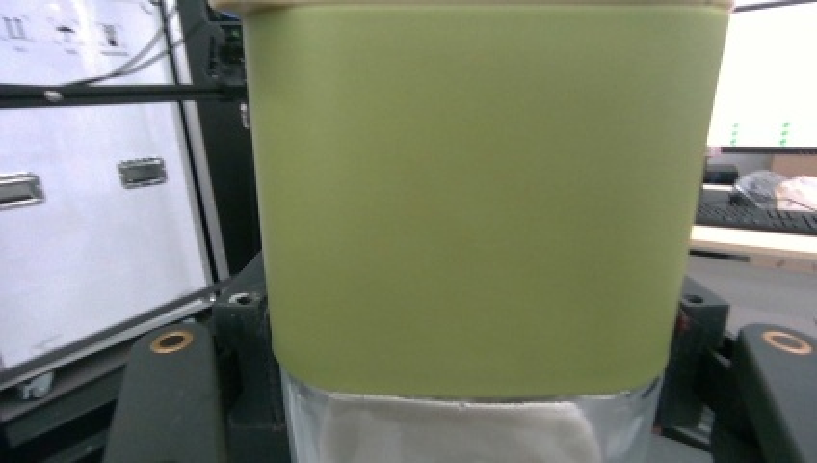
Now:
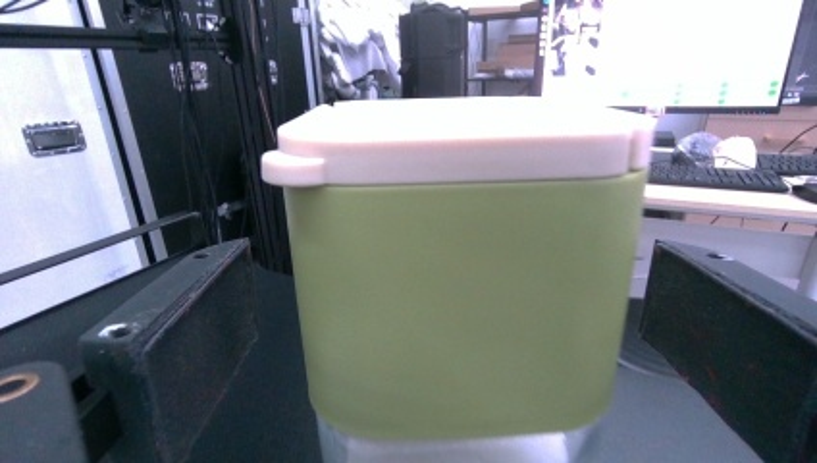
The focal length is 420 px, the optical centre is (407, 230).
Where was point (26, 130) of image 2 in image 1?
[120, 165]
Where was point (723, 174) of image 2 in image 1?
[786, 217]
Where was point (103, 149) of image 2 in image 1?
[180, 181]
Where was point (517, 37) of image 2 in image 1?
hidden
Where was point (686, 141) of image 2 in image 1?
[745, 181]
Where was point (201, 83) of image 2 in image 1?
hidden
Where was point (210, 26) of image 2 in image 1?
hidden
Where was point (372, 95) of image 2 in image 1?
hidden
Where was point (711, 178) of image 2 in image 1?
[773, 221]
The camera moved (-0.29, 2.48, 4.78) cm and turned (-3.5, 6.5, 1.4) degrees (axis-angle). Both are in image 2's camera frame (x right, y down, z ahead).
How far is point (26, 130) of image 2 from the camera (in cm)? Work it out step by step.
Same point in image 1: (120, 165)
Lens distortion: small
Without the rotation = (120, 165) rotated by (3.5, -6.5, -1.4) degrees = (38, 140)
Shift in x = 38 − 26 = 12 px
Pixels from centre = 38 − 407 = -369 px
Depth = (focal length × move right − pixels from centre × move ahead) ÷ shift = (420 × (-0.29) − (-369) × 4.78) ÷ 12 = (-121.8 − (-1763.82)) ÷ 12 = 1642.02 ÷ 12 = 136.8 cm
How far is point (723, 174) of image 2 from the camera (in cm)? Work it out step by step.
Same point in image 1: (786, 217)
Lens distortion: small
Without the rotation = (786, 217) rotated by (3.5, -6.5, -1.4) degrees = (708, 186)
Shift in x = 708 − 723 = -15 px
Pixels from centre = 708 − 407 = 301 px
Depth = (focal length × move right − pixels from centre × move ahead) ÷ shift = (420 × (-0.29) − 301 × 4.78) ÷ (-15) = (-121.8 − 1438.78) ÷ (-15) = -1560.58 ÷ (-15) = 104.0 cm
